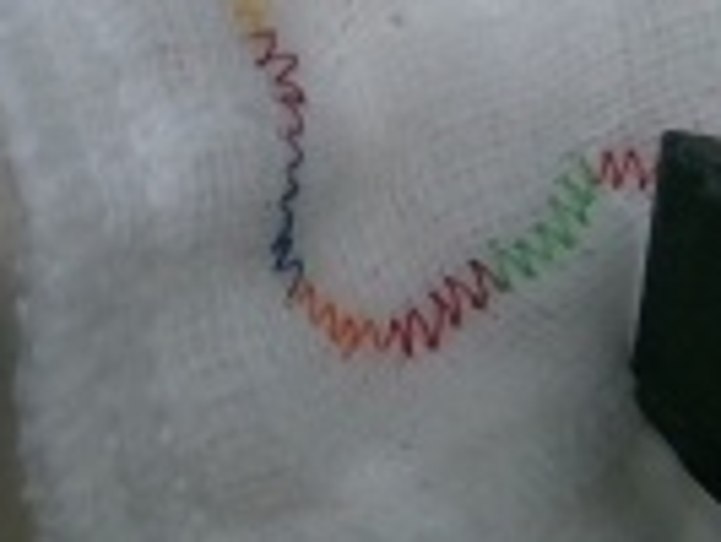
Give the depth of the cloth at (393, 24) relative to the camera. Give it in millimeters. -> 112 mm from the camera.
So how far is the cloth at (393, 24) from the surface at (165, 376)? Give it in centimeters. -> I get 4.1 cm.
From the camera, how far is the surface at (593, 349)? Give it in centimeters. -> I'd estimate 9.7 cm.
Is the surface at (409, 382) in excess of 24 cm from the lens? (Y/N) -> N
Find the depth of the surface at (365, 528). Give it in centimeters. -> The surface at (365, 528) sits about 10.2 cm away.
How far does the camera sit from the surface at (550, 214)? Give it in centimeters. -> 9.8 cm.
